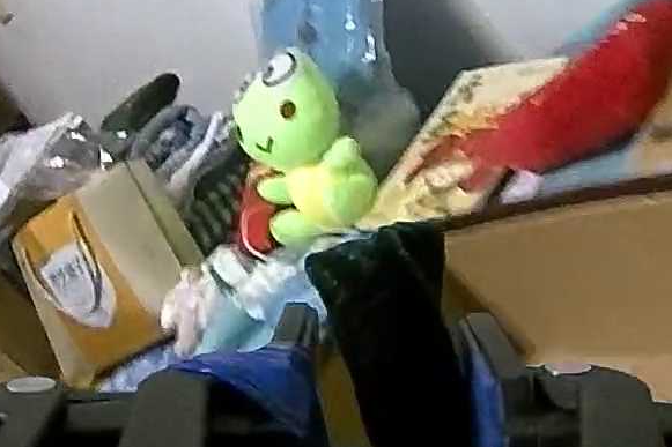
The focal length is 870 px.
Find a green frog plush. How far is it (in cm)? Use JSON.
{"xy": [290, 133], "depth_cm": 77.4}
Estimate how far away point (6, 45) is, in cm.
169.7
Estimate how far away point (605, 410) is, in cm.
9.5
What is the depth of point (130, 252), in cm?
85.7
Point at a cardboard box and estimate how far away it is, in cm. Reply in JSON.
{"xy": [110, 248], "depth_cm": 85.4}
